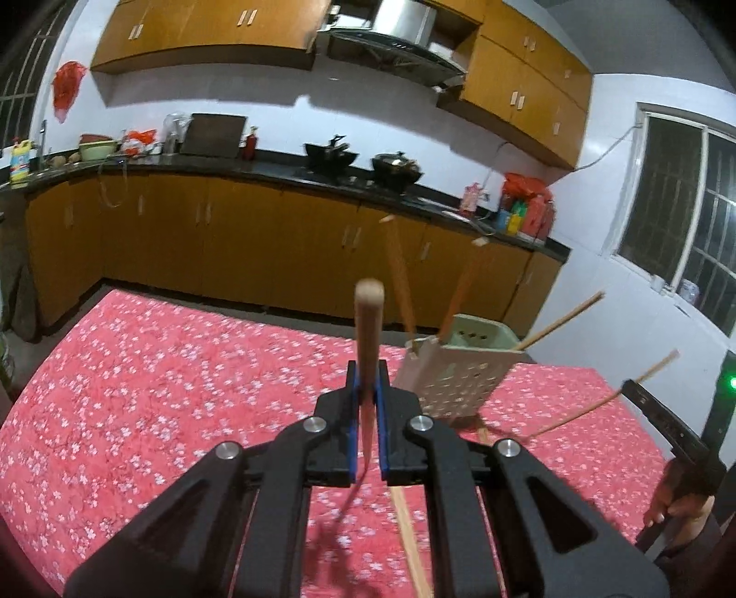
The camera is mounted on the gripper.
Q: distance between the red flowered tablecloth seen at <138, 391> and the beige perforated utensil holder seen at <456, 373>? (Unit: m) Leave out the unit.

0.37

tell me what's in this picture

a black gripper holds a thin wooden stick over a table with a red floral cloth, with a pale holder of more sticks nearby and a kitchen with wooden cabinets behind.

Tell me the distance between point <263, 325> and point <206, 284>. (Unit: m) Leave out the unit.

1.18

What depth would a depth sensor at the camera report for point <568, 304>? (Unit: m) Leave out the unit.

1.63

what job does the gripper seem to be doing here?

sorting chopsticks into or out of a holder

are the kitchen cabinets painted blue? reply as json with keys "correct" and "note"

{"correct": false, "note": "the cabinets are brown wood, not blue"}

